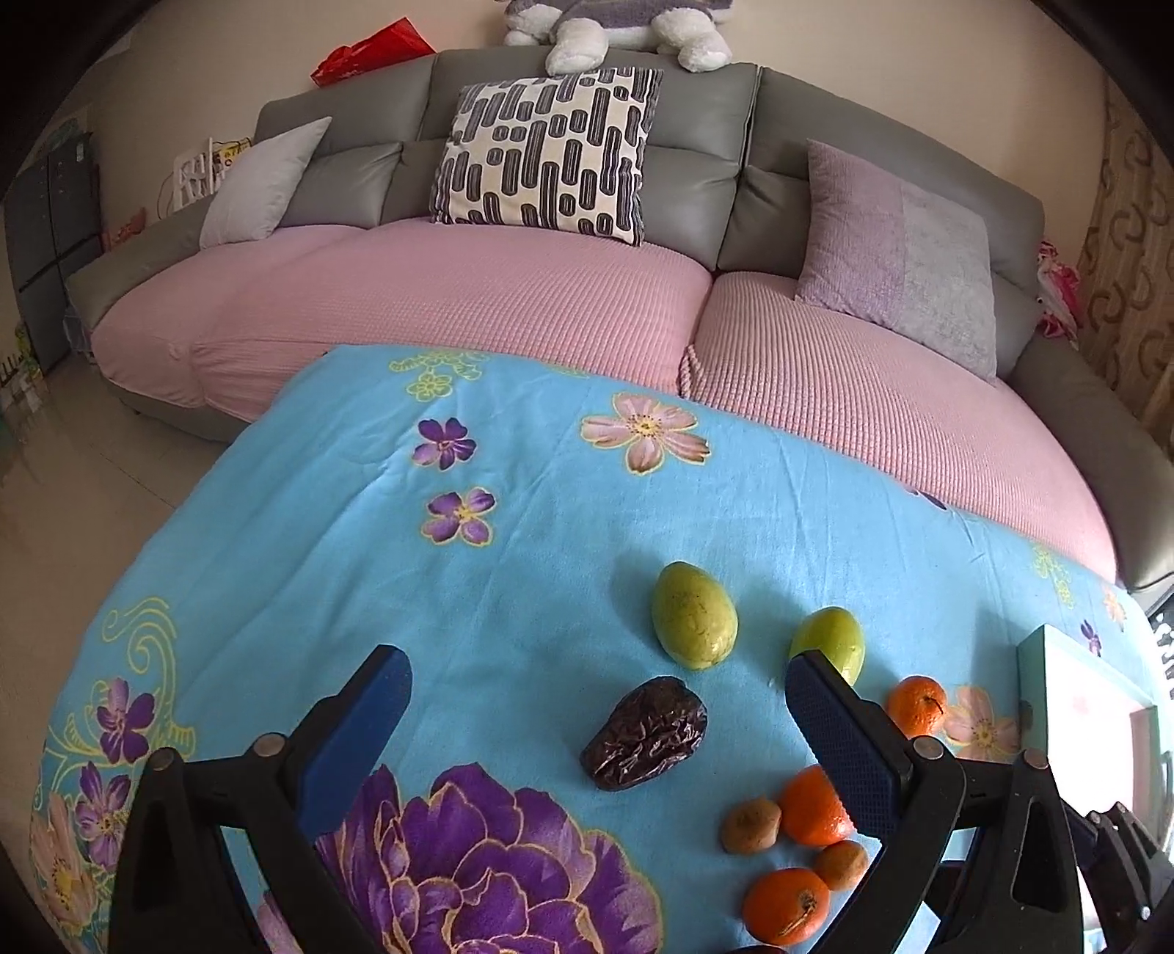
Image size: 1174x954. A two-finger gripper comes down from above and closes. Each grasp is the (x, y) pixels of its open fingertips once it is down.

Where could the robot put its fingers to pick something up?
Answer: [[618, 615], [749, 628]]

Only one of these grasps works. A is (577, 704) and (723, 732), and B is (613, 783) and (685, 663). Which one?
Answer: A

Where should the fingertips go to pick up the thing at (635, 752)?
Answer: [[600, 685], [678, 794]]

